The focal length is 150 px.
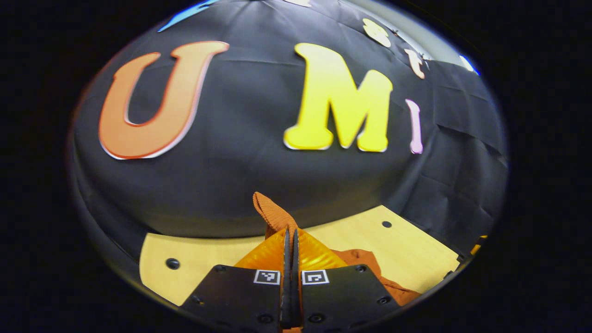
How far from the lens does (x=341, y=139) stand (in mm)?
332

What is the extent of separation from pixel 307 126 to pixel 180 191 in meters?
0.31

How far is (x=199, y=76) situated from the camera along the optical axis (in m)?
0.17

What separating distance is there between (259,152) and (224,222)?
22.1cm

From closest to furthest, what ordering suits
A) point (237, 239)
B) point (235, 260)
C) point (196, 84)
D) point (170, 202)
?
point (196, 84) < point (170, 202) < point (235, 260) < point (237, 239)

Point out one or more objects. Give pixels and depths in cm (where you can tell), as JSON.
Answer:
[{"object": "orange garment", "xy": [363, 259], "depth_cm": 35.0}, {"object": "orange sleeve", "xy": [270, 213]}, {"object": "black booth wall", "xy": [240, 175], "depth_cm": 27.4}, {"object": "light wooden table", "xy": [208, 254], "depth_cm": 31.2}]

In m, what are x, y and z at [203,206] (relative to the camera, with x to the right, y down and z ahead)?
(-0.198, 0.091, 0.271)

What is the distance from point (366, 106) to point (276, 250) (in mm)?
406

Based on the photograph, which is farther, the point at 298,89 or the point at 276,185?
the point at 276,185

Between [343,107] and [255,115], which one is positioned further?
[343,107]

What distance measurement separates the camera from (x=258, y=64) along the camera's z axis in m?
0.21

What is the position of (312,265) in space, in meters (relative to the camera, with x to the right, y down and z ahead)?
(0.012, 0.068, 0.075)

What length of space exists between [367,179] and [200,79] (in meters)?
0.52

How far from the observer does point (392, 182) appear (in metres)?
0.52

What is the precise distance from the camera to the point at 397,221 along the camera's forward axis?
53.2 centimetres

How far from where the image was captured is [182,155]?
21.5cm

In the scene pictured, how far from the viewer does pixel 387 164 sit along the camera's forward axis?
442 mm

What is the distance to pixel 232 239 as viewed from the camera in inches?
15.38
